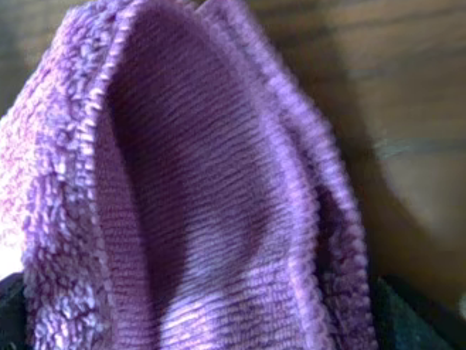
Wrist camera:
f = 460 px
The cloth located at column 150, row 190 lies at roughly 0.109 m from the camera.
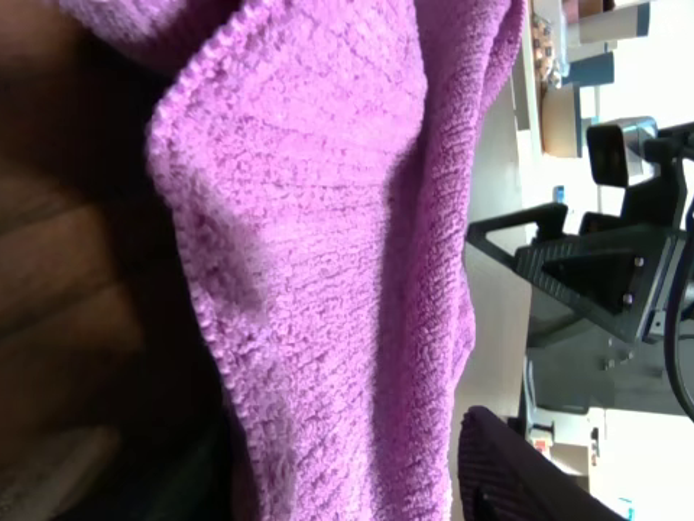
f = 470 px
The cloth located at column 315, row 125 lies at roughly 0.114 m from the camera.
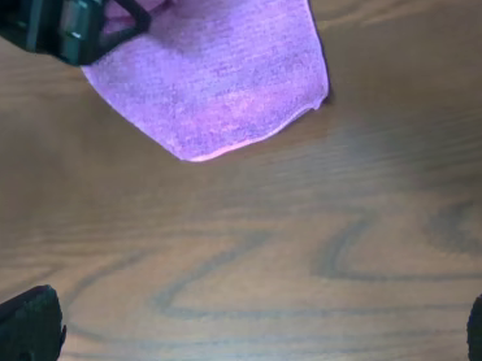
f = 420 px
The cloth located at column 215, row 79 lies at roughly 0.402 m from the camera.
